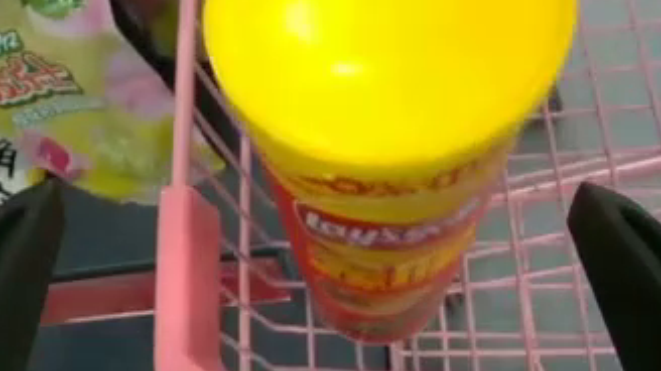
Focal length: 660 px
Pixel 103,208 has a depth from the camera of 20 in.
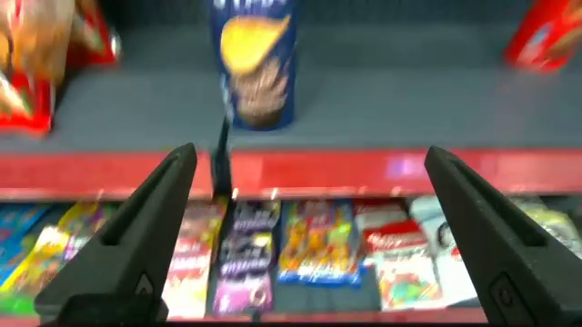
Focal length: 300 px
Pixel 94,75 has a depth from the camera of 14 in.
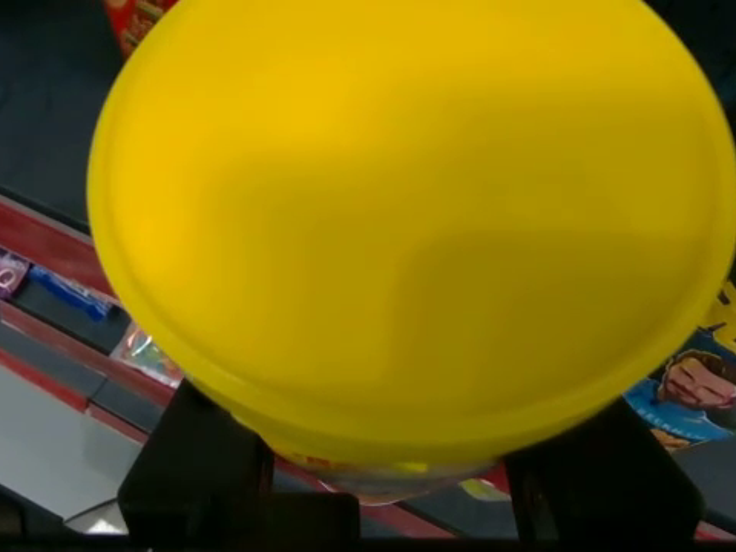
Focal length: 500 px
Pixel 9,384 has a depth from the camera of 45 in.
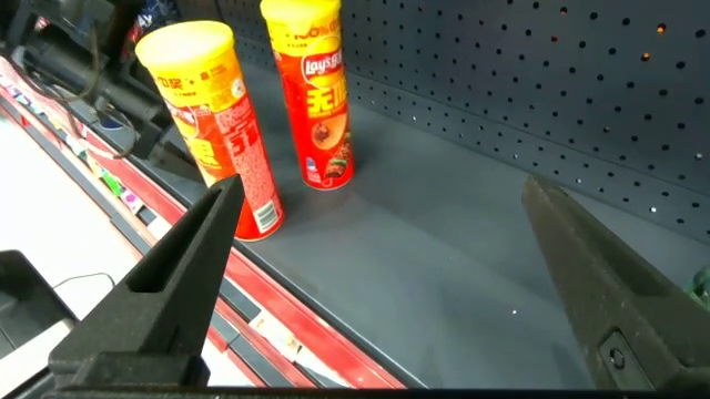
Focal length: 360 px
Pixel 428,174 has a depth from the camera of 18 in.
